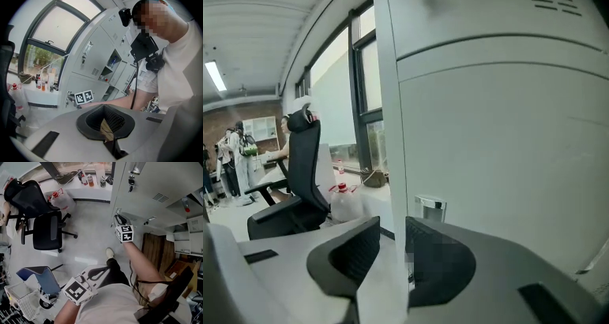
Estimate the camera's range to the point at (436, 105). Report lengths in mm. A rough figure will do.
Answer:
116 mm
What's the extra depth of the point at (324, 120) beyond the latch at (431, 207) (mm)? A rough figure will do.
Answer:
1526 mm
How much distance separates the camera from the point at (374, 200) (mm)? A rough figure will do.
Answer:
902 mm
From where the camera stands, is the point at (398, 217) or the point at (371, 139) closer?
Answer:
the point at (398, 217)
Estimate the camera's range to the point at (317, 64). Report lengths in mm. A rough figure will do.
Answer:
1523 mm
